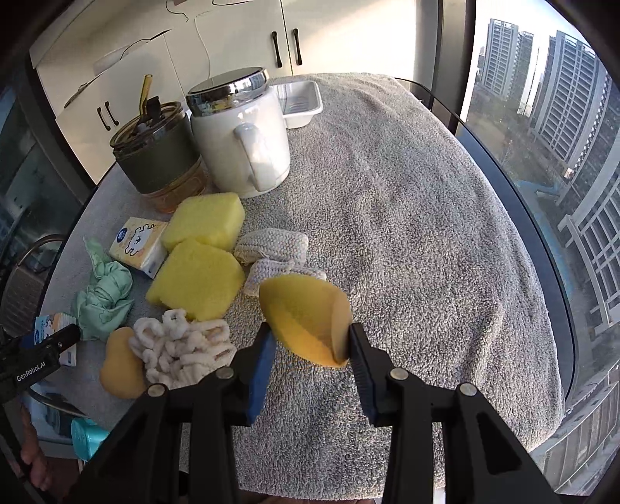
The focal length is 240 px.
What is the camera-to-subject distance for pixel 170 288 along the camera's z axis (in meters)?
0.155

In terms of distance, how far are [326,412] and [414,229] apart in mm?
158

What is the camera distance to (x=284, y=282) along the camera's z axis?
11.0 centimetres

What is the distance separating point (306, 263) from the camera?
0.601 feet

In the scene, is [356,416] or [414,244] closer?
[356,416]

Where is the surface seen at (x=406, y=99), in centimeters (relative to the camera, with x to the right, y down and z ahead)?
(19.0, -33.6, 35.1)

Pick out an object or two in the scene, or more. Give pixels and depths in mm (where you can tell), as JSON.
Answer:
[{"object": "white mug", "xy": [240, 136], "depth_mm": 151}, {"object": "white tray", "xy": [300, 101], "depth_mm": 357}, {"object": "orange sponge", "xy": [306, 318], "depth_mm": 98}, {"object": "green cloth", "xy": [105, 299]}, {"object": "amber tumbler", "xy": [159, 155], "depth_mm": 172}, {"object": "small tissue pack", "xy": [138, 240], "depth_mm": 185}]

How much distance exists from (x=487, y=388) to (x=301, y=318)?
14.3cm

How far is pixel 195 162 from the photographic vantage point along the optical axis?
208 mm

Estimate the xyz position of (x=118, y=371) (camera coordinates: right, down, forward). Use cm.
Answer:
(-13.4, 7.2, 11.4)

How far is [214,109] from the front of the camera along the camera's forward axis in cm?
14.8

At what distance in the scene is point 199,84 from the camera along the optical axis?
0.501 feet

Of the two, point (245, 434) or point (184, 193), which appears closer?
point (245, 434)

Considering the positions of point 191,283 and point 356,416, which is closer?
point 356,416

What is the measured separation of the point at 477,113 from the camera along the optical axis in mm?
512

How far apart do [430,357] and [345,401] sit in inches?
2.46

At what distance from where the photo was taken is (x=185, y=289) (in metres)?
0.153

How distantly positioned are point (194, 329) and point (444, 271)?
0.186 m
